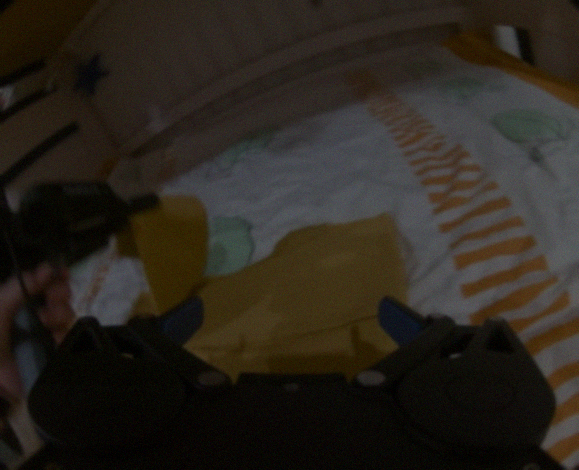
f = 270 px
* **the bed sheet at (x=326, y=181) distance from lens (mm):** 417
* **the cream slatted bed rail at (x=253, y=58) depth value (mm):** 882
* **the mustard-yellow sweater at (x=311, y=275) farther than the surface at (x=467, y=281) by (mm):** 86
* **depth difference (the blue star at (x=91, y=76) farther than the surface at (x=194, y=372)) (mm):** 810
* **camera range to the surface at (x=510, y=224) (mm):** 207
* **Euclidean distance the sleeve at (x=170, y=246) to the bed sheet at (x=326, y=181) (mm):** 262
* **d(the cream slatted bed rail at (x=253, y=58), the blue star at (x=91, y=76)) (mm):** 848
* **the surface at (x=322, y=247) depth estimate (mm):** 308
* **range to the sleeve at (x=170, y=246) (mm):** 243
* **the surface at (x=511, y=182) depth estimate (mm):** 236
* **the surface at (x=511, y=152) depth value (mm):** 270
